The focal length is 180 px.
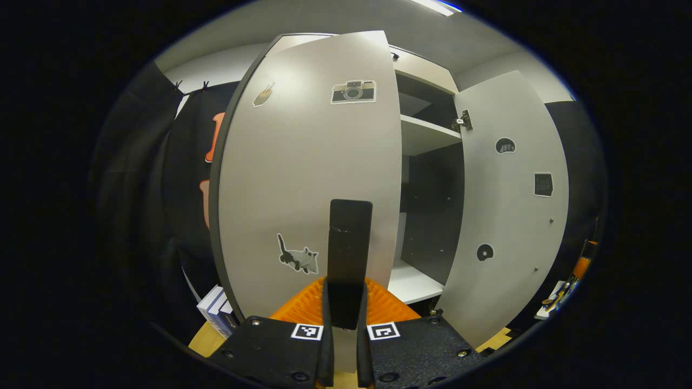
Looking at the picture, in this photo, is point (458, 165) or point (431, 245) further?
point (431, 245)

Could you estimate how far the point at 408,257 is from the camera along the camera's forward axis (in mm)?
175

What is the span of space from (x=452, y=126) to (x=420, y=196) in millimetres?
86

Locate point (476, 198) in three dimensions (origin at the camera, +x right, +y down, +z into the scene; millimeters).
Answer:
(84, 1, 88)

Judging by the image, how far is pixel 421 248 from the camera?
0.498 ft

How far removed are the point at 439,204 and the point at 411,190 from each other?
0.168 feet

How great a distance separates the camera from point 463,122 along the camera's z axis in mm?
91

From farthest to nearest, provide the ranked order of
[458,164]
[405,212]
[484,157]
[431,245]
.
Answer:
[405,212] > [431,245] > [458,164] > [484,157]

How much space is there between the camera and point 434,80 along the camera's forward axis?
0.09 meters

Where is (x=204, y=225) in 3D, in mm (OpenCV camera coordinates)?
(-184, 42, 168)

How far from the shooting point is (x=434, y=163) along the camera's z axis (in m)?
0.14

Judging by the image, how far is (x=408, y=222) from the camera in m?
0.18

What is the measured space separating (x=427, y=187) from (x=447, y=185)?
3.0 centimetres

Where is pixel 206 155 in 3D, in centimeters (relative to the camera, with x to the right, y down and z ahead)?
(-18.1, -6.2, 16.6)

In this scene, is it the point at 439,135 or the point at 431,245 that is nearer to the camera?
the point at 439,135

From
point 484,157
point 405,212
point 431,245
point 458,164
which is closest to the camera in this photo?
point 484,157

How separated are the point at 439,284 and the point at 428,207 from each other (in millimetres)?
81

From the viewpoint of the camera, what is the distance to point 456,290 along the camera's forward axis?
0.09 metres

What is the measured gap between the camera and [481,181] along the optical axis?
3.26 inches

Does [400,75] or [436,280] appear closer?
[400,75]

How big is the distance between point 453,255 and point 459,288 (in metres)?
0.03

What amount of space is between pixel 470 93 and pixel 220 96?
0.30 meters

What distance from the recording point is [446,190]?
0.12m
